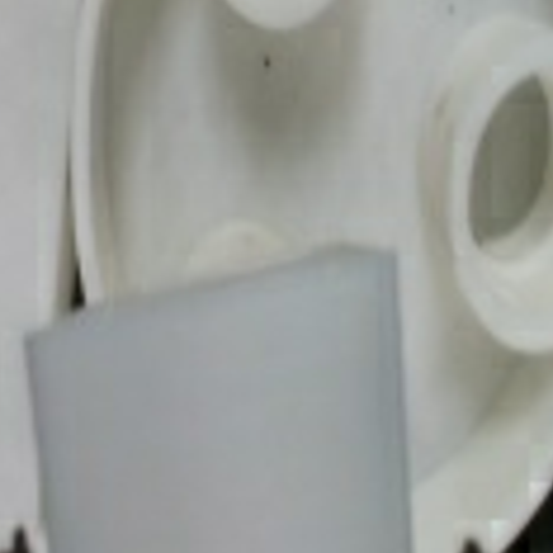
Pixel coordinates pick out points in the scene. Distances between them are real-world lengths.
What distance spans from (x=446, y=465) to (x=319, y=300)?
0.10 meters

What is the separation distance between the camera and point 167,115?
0.494ft

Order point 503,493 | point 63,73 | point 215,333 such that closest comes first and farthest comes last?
point 215,333 < point 63,73 < point 503,493

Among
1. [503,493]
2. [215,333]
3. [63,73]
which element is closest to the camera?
[215,333]

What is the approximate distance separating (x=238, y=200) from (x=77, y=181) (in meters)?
0.04

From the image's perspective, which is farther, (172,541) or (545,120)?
(545,120)

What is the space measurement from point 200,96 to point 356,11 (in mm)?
33

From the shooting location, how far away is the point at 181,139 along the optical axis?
0.498 ft

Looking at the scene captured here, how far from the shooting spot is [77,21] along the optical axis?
0.415 ft

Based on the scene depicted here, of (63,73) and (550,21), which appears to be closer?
(63,73)

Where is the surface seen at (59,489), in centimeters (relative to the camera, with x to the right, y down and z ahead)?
(-2.1, 1.2, 7.1)

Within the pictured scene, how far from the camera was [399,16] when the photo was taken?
0.15 meters

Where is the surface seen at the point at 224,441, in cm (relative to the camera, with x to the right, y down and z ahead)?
(-0.5, 0.9, 7.1)

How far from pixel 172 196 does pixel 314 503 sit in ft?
0.28

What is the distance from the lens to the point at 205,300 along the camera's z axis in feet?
0.23

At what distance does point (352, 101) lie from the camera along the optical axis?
154 millimetres

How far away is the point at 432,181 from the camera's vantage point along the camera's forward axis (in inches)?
5.85

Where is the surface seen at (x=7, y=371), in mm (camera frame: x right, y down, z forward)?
(-50, 10, 135)

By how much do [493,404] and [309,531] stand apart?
0.10 m

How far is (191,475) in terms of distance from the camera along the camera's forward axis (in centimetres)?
7.2

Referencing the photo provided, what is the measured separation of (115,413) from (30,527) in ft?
0.26

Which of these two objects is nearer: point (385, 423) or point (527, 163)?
point (385, 423)

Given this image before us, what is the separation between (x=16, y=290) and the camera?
133 millimetres
